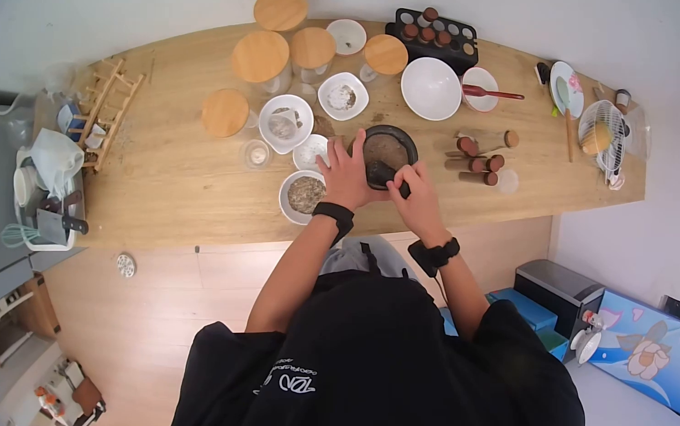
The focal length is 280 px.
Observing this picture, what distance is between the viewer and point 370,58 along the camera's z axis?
0.468 meters

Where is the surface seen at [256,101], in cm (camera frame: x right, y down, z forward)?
(-18.6, -24.2, 56.5)

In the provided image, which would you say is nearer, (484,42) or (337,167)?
(337,167)

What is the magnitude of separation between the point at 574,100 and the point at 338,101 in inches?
31.97

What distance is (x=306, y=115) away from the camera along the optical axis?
565 millimetres

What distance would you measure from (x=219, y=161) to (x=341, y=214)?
0.319 metres

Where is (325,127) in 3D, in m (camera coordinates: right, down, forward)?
(-0.033, -0.187, 0.600)

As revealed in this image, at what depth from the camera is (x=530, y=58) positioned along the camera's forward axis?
24.92 inches

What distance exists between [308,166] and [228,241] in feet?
0.854

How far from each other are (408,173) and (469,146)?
17.9cm

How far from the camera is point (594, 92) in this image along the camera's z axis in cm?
66.5

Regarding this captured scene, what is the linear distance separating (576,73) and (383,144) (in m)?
0.797

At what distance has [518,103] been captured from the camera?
650 millimetres

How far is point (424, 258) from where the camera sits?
48.8 cm

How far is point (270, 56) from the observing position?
0.414m

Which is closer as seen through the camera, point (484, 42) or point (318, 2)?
point (318, 2)

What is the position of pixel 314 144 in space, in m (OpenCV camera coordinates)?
(-0.057, -0.149, 0.601)

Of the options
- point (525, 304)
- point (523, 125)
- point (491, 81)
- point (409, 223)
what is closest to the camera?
point (409, 223)

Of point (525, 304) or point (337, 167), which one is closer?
point (337, 167)

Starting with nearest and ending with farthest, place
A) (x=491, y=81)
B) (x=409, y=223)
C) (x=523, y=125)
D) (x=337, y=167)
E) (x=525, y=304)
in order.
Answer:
1. (x=409, y=223)
2. (x=337, y=167)
3. (x=491, y=81)
4. (x=523, y=125)
5. (x=525, y=304)

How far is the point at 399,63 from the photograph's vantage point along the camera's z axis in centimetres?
47.6

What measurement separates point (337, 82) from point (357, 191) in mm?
269

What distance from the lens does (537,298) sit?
1411 millimetres
